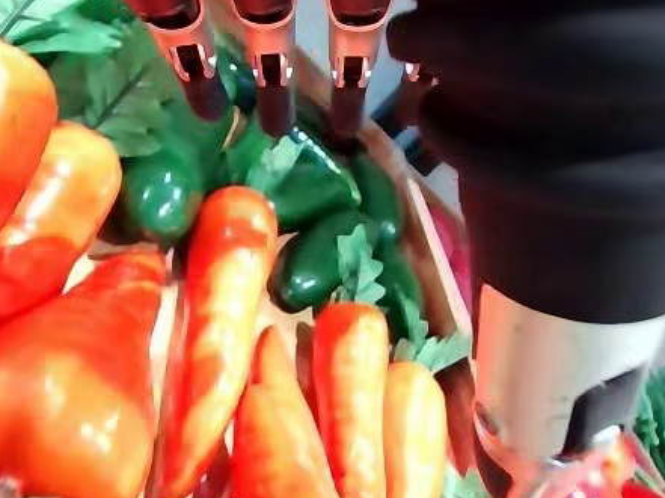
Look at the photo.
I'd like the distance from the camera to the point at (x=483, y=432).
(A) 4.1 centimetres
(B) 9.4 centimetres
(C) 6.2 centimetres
B
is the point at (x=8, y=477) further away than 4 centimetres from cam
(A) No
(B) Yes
B
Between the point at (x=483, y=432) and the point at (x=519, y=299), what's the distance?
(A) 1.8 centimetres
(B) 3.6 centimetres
B
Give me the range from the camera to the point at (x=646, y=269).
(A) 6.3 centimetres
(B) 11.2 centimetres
A
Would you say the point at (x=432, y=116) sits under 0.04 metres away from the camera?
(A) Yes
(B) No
B
